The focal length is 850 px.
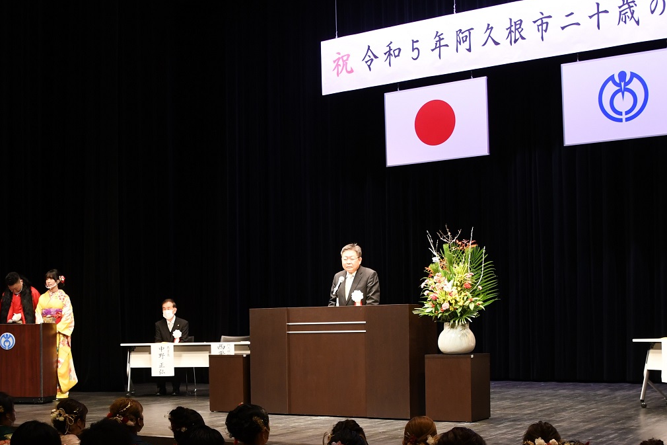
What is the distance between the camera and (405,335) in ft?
20.5

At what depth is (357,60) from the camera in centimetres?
1005

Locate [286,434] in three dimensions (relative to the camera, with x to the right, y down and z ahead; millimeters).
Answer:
(-311, 1415, 5640)

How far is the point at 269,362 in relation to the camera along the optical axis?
6.98 metres

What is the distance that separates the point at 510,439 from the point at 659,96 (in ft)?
14.5

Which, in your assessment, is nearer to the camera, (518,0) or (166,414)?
(166,414)

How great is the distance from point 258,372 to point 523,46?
441cm

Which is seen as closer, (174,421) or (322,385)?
(174,421)

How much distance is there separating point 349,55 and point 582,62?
9.17ft

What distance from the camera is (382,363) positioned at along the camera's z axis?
6.36 meters

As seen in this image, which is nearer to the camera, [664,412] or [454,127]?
[664,412]

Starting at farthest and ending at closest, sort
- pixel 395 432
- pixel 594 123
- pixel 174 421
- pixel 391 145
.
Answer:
pixel 391 145 → pixel 594 123 → pixel 395 432 → pixel 174 421

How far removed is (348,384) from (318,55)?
5.94 m

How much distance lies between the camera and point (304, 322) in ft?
22.4

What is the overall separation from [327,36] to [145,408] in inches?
221

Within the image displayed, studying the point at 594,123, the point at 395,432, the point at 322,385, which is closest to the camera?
the point at 395,432

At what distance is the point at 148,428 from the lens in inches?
246

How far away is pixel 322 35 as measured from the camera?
11.3 metres

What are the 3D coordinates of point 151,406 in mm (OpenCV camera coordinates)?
(-1725, 1750, 8100)

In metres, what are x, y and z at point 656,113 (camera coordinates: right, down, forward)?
(3.13, -1.06, 8.11)

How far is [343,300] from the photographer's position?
7061mm

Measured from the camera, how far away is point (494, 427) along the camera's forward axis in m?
5.78

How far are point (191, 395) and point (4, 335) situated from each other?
6.61ft
